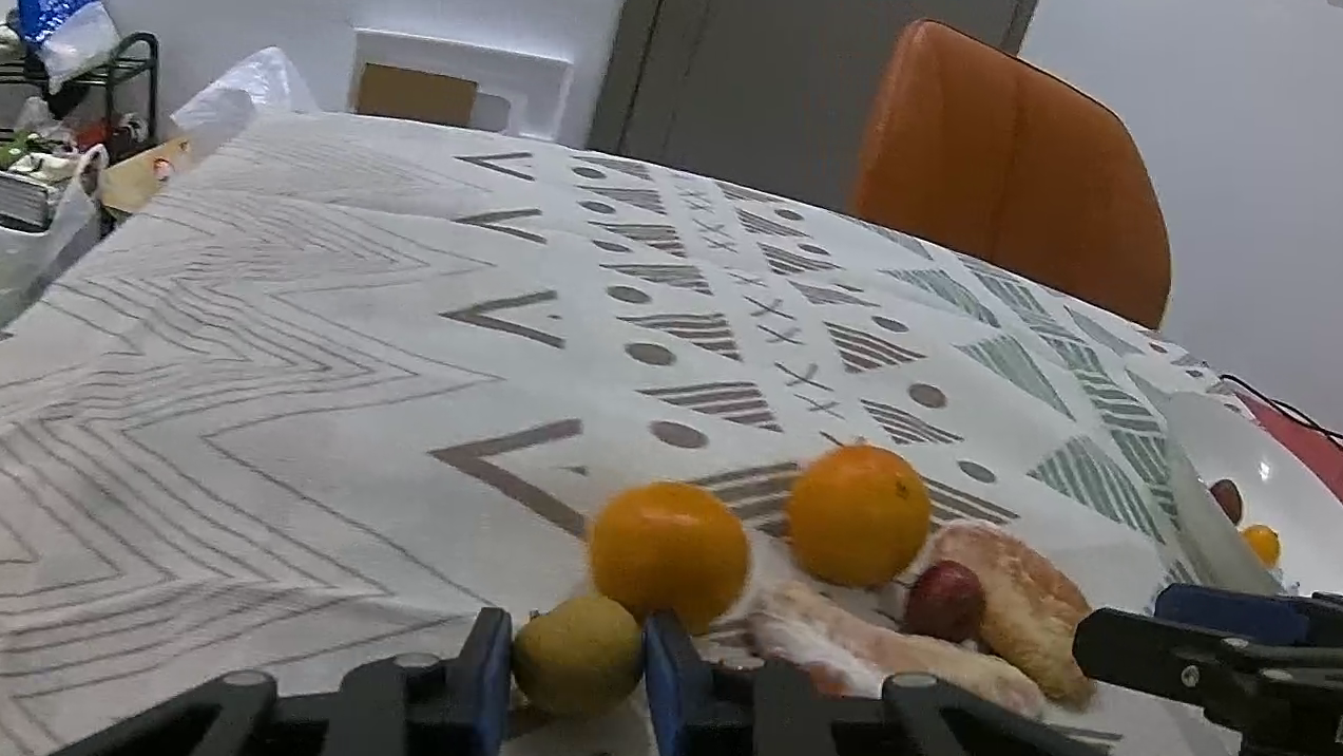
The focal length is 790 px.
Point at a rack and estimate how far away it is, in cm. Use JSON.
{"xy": [145, 91], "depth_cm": 142.4}
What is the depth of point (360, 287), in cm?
27.4
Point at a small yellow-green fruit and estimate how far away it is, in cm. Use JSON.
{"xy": [578, 654], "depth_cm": 13.3}
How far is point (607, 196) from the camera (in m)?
0.396
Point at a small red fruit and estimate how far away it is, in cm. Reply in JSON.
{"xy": [945, 599], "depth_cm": 19.5}
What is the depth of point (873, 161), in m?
0.620
